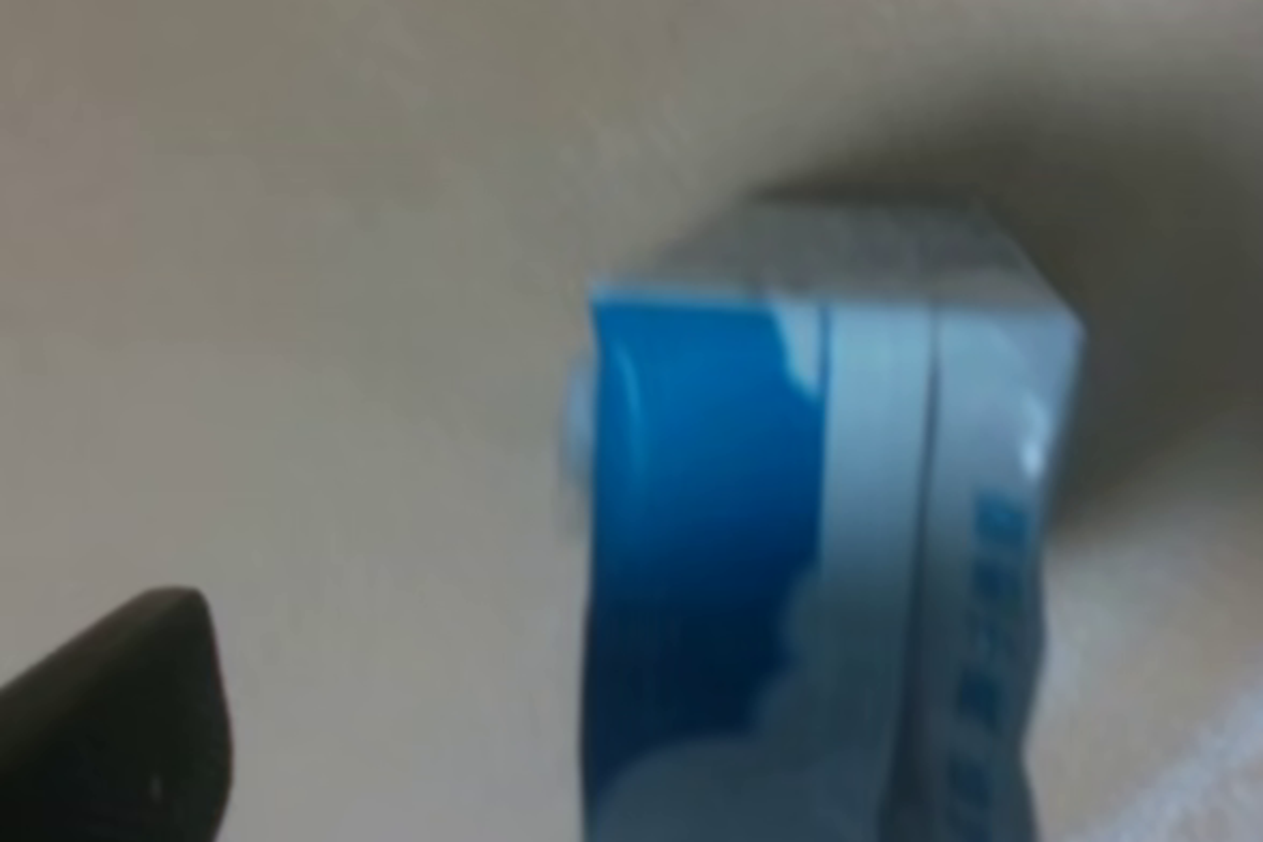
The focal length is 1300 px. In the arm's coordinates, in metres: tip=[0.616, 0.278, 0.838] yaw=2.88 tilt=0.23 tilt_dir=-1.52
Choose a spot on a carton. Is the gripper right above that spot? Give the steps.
Carton: at (817, 557)
Spot straight below the gripper: (735, 667)
Error right in the picture ≈ 0.008 m
Error up in the picture ≈ 0.014 m
Picture right, in the arm's axes = (cos(yaw), sin(yaw)) = (cos(2.88), sin(2.88)) = (-0.966, 0.259)
Picture up, in the arm's axes = (-sin(yaw), cos(yaw)) = (-0.259, -0.966)
Move = error right · picture right + error up · picture up = 0.008 · (-0.966, 0.259) + 0.014 · (-0.259, -0.966) = (-0.011, -0.011) m
Goal = tip + move = (0.616, 0.278) + (-0.011, -0.011) = (0.605, 0.267) m
Length of the move = √((-0.011)² + (-0.011)²) = 0.016 m
Lined up (within 0.02 m)? 0.016 < 0.02, so yes
